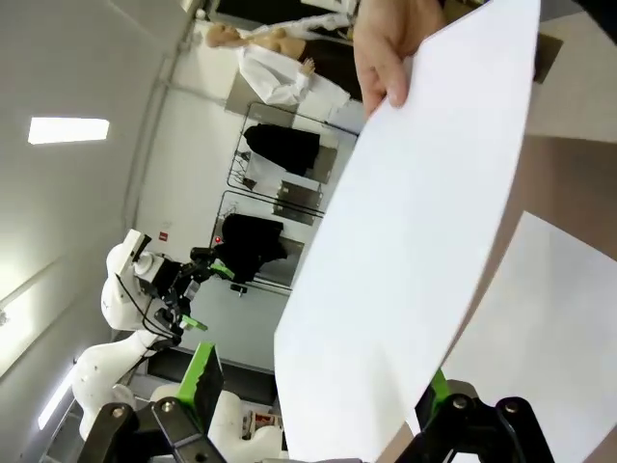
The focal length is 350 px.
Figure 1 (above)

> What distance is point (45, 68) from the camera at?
about 1.50 meters
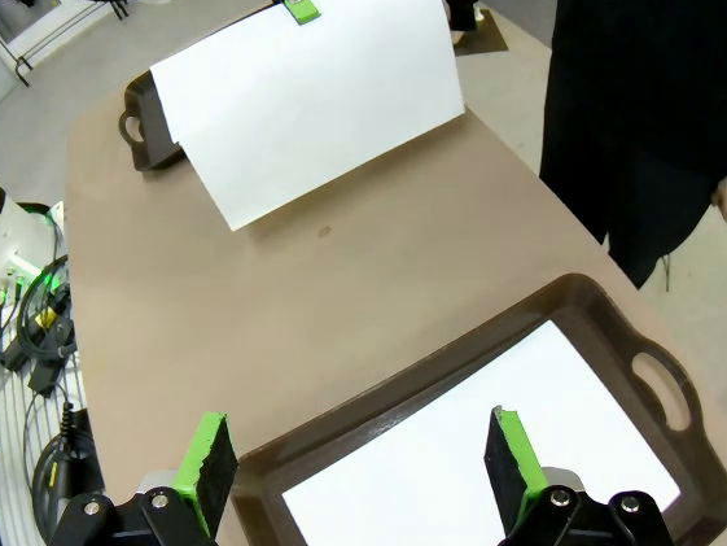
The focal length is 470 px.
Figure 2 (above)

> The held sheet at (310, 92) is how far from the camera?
about 0.35 meters
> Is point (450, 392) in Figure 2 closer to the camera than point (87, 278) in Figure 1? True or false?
true
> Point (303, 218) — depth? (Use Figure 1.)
about 3.60 meters
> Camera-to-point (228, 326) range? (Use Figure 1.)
about 4.05 meters
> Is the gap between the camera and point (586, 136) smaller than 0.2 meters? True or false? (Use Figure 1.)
false
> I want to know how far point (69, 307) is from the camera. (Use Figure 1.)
about 2.51 meters
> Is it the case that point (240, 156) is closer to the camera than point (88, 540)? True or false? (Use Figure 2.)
false
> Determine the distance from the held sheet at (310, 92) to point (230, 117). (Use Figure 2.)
about 0.07 meters
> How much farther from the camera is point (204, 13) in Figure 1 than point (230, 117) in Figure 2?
2.65 meters
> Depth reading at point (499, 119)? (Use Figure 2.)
about 1.34 meters
